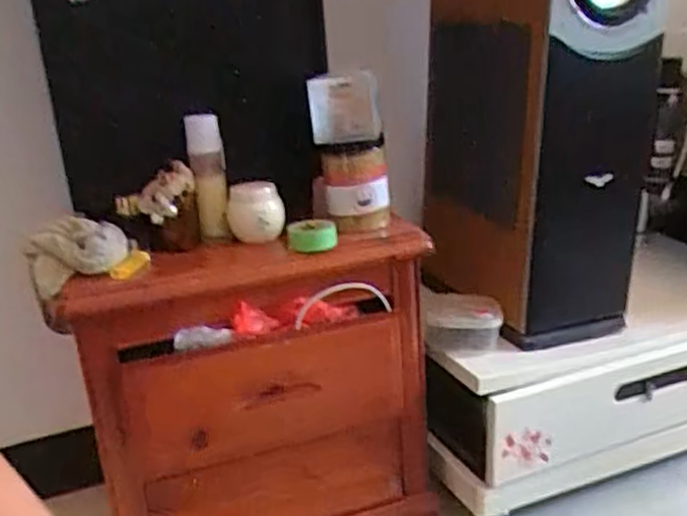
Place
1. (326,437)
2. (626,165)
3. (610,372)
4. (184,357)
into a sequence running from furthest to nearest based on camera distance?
(626,165) > (610,372) > (326,437) > (184,357)

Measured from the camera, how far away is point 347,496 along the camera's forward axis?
0.995 meters

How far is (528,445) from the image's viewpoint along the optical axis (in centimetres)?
100.6

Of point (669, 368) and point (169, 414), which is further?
point (669, 368)

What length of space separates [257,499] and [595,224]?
0.924 m

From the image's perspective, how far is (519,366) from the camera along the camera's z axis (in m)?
1.002

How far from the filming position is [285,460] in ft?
3.117

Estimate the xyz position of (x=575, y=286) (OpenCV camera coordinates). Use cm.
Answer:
(53.4, 6.6, 165.9)

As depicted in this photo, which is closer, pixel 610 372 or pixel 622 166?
pixel 610 372

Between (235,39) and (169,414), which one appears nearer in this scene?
(169,414)

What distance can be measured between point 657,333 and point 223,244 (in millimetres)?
671

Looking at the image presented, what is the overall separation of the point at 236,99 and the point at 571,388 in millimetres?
654

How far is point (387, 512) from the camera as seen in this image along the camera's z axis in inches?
40.40

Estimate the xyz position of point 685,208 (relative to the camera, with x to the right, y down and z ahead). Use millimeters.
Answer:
(630, -91, 1327)

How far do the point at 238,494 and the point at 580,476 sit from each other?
51.6cm

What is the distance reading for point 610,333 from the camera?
1106 millimetres

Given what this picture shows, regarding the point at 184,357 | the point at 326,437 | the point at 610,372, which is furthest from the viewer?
the point at 610,372

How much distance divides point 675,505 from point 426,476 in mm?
382

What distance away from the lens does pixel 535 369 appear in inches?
39.72

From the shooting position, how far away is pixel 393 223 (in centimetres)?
96.0

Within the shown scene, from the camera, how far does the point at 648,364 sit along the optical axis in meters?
1.076

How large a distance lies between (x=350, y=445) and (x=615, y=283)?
2.942ft

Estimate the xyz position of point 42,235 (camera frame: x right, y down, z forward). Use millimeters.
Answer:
(-365, -28, 886)
